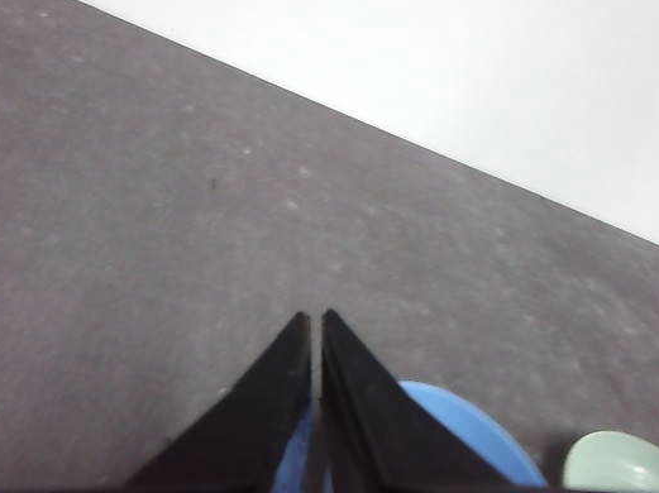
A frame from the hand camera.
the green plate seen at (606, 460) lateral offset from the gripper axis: Right by 21.3 cm.
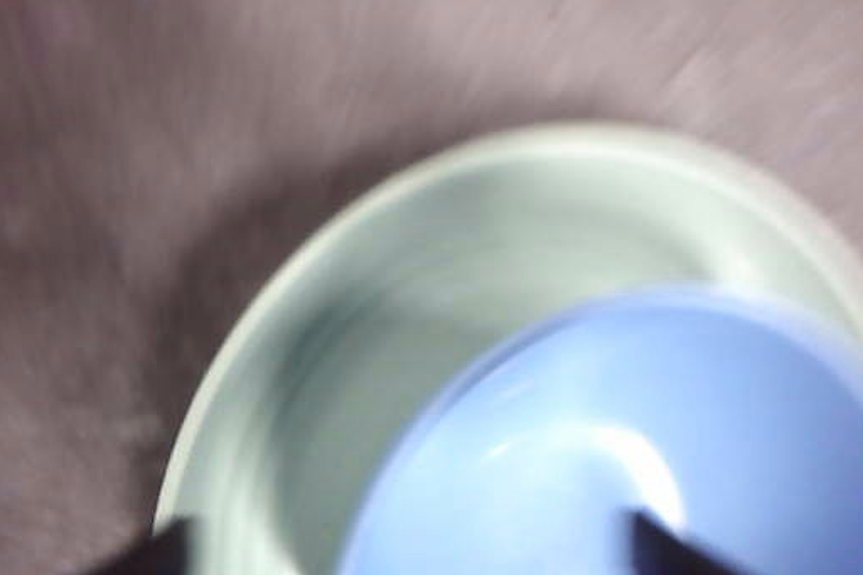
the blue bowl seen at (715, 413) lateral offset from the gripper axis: Right by 7.1 cm.
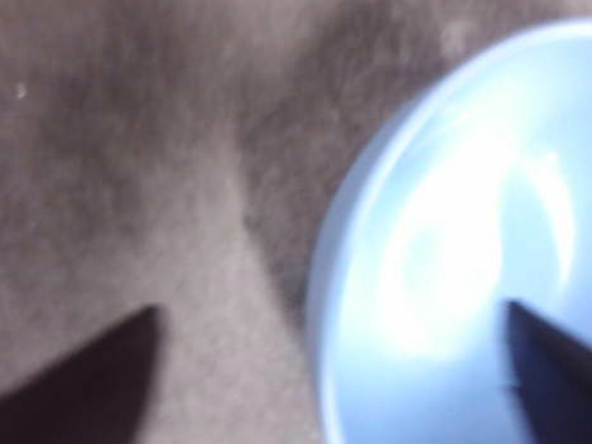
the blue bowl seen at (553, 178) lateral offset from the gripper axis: Right by 6.6 cm.
